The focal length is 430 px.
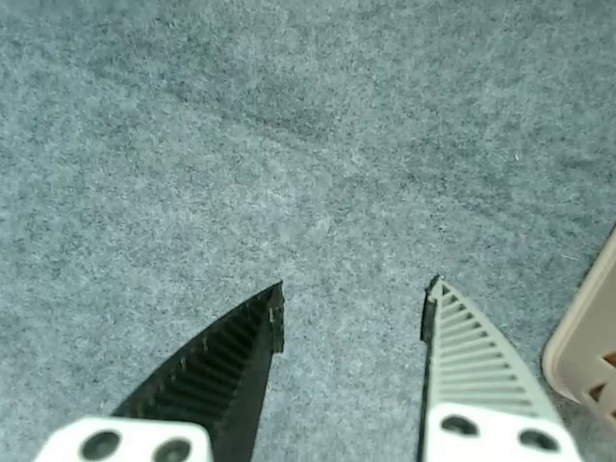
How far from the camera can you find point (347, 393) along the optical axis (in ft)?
0.66

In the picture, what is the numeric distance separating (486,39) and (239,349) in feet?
0.52

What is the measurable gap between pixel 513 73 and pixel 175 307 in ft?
0.58

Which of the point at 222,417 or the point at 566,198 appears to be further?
the point at 566,198

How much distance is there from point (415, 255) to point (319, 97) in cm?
8.0

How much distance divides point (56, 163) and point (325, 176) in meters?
0.12

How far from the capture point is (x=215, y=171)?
191 millimetres

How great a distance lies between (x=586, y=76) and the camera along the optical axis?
179 millimetres

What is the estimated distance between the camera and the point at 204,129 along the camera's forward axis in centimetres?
18.9

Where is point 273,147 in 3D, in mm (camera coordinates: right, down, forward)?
(-14, -36, 189)

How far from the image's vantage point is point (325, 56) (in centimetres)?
18.2

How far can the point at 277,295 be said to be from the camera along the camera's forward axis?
12.6 centimetres

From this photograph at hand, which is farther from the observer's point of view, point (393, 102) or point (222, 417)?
point (393, 102)

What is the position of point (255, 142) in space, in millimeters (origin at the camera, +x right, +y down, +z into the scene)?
(-22, -38, 189)

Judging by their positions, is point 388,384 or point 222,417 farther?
point 388,384

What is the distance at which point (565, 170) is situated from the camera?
18.5 centimetres

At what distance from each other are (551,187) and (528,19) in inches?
2.72

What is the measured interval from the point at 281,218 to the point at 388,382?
0.09m

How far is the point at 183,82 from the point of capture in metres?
0.19

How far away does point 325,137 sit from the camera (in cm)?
18.7

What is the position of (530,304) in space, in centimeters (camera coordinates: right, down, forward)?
(9.9, 3.3, 19.3)
